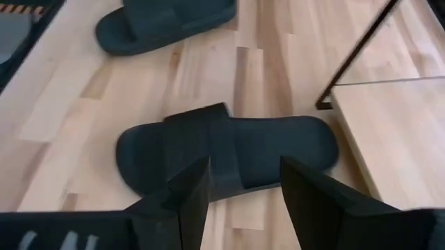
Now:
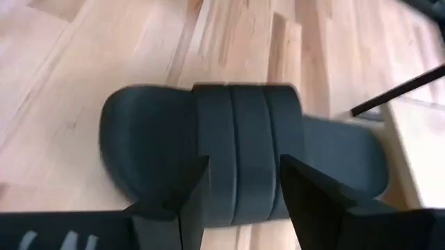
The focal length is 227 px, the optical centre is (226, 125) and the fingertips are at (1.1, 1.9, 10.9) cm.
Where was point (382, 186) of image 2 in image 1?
[331, 159]
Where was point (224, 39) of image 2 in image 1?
[197, 80]
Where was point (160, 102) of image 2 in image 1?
[148, 132]
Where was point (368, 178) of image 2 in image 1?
[320, 156]
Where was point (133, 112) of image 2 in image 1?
[133, 142]
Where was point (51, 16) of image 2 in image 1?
[90, 99]
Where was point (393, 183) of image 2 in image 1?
[348, 157]
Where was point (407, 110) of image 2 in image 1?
[352, 94]
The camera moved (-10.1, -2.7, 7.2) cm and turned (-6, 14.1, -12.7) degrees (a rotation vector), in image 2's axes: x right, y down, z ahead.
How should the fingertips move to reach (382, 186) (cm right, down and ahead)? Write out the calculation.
Same point in image 1: (331, 159)
Lens distortion: small
With the camera's turn undone = (331, 159) rotated by (6, -14.1, 12.7) degrees = (262, 148)
Disparity in x = 262 - 382 = -120 px
Pixels from centre = 262 - 226 = 36 px
Depth = (focal length * move right - pixels from centre * move ahead) / disparity = (227 * (-10.1) - 36 * 7.2) / (-120) = (-2292.7 - 259.2) / (-120) = -2551.9 / (-120) = 21.3 cm
Right of the camera: about 14.8 cm
Down from the camera: about 5.8 cm
From the fingertips = (right, down, depth) - fingertips = (14.8, 5.8, 21.3) - (1.1, 1.9, 10.9) = (13.7, 3.9, 10.4) cm
Between the fingers? no
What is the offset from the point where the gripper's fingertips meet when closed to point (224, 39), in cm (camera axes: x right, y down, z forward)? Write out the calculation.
Same point in image 1: (197, 80)
Lens distortion: small
With the camera's turn undone = (197, 80) rotated by (6, -14.1, 12.7) degrees = (151, 39)
Disparity in x = 151 - 224 = -73 px
Pixels from centre = 151 - 226 = -75 px
Depth = (focal length * move right - pixels from centre * move ahead) / disparity = (227 * (-10.1) - (-75) * 7.2) / (-73) = (-2292.7 - (-540)) / (-73) = -1752.7 / (-73) = 24.0 cm
Right of the camera = (x - centre x) * depth / focal length = (224 - 226) * 24.0 / 227 = -0.2 cm
Down from the camera = (y - centre y) * depth / focal length = (39 - 125) * 24.0 / 227 = -9.1 cm
From the fingertips = (right, down, depth) - fingertips = (-0.2, -9.1, 24.0) - (1.1, 1.9, 10.9) = (-1.3, -11.0, 13.1) cm
Between the fingers? no
